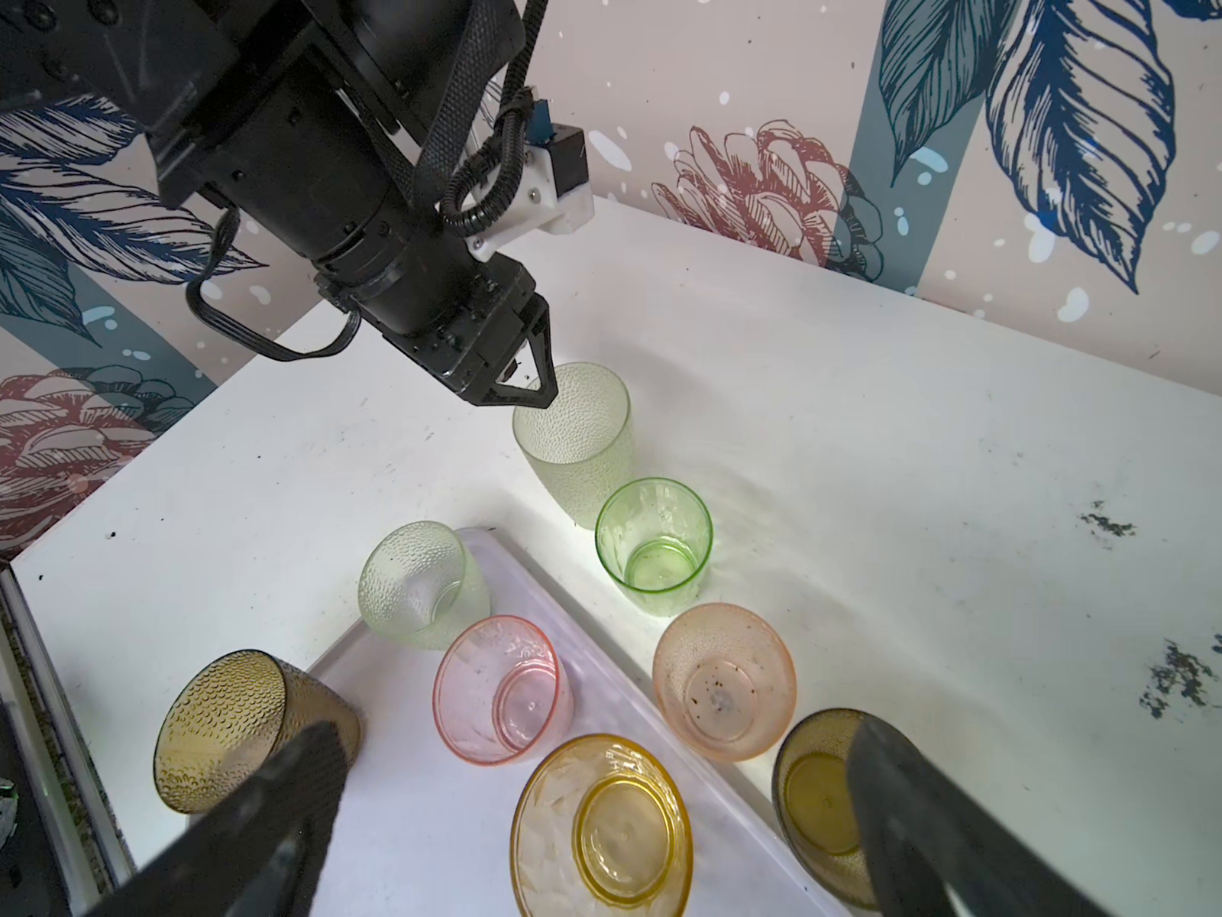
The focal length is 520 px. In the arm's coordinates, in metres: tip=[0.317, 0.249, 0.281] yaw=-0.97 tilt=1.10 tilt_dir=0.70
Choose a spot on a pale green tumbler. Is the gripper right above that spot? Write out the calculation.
Pale green tumbler: at (652, 533)
Going straight down, the gripper lands at: (666, 804)
Gap right in the picture ≈ -0.001 m
Gap up in the picture ≈ 0.167 m
Picture right, in the arm's axes = (cos(yaw), sin(yaw)) = (cos(-0.97), sin(-0.97)) = (0.565, -0.825)
Picture up, in the arm's axes = (-sin(yaw), cos(yaw)) = (0.825, 0.565)
Move = gap right × picture right + gap up × picture up = -0.001 × (0.565, -0.825) + 0.167 × (0.825, 0.565) = (0.137, 0.095) m
Target = tip + move = (0.317, 0.249) + (0.137, 0.095) = (0.454, 0.344) m
Length of the move = √(0.137² + 0.095²) = 0.167 m
Lined up (within 0.02 m)? 0.167 ≥ 0.02, so no
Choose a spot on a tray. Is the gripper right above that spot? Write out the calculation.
Tray: at (423, 826)
Going straight down, the gripper lands at: (666, 804)
Gap right in the picture ≈ -0.161 m
Gap up in the picture ≈ -0.003 m
Picture right, in the arm's axes = (cos(yaw), sin(yaw)) = (cos(-0.97), sin(-0.97)) = (0.565, -0.825)
Picture up, in the arm's axes = (-sin(yaw), cos(yaw)) = (0.825, 0.565)
Move = gap right × picture right + gap up × picture up = -0.161 × (0.565, -0.825) + (-0.003) × (0.825, 0.565) = (-0.093, 0.131) m
Target = tip + move = (0.317, 0.249) + (-0.093, 0.131) = (0.224, 0.380) m
Length of the move = √((-0.093)² + 0.131²) = 0.161 m
Lined up (within 0.02 m)? 0.161 ≥ 0.02, so no
